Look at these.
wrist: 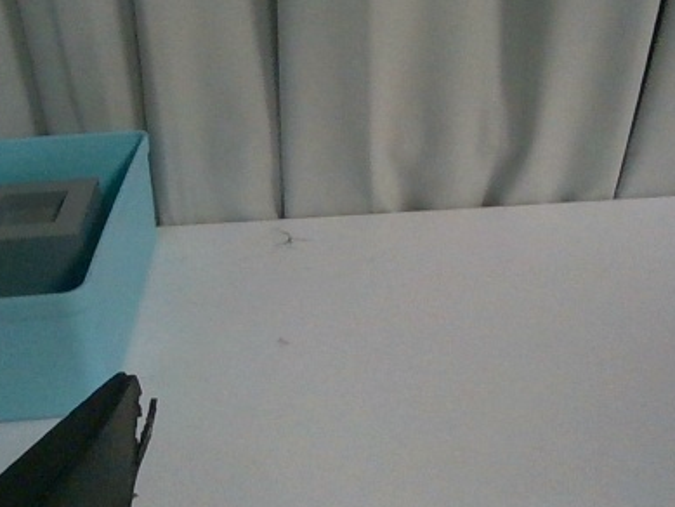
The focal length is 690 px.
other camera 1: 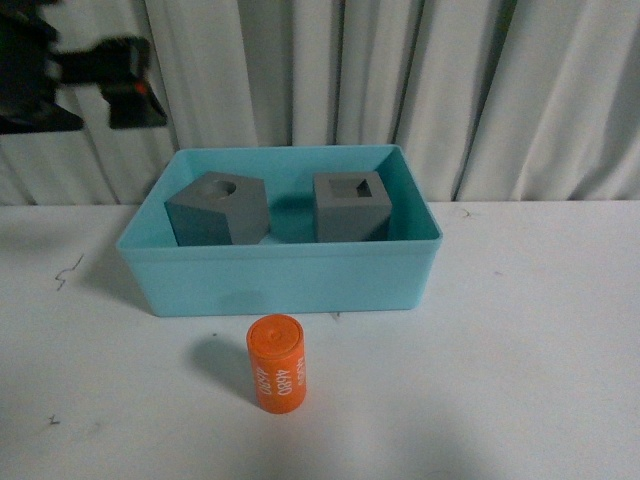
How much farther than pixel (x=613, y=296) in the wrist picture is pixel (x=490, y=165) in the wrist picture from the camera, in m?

0.107m.

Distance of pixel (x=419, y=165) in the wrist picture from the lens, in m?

0.653m.

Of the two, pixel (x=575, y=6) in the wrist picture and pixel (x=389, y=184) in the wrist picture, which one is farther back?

Pixel (x=389, y=184) in the wrist picture.

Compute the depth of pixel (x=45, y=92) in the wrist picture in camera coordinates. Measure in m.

0.576m.

